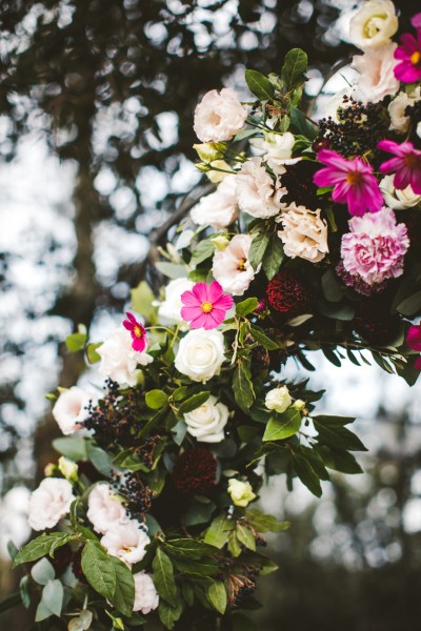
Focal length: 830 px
**Question:** What depth does the camera see the pink cosmos flower located at (349, 182) at? In m, please. Leave out the unit.
**Answer:** 0.752

**Question:** What depth does the camera see the green leaf located at (99, 569) at? In m, please. Leave out the unit.
**Answer:** 0.832

**Question:** What depth does the camera see the pink carnation located at (375, 246) at? In m, please. Leave out the unit.
**Answer:** 0.785

